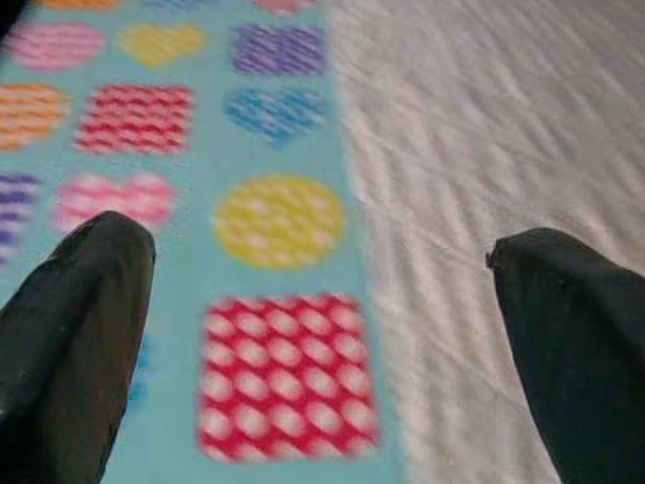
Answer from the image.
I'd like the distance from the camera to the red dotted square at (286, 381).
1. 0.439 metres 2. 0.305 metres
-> 1. 0.439 metres
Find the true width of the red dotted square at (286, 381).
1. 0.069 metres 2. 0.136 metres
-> 2. 0.136 metres
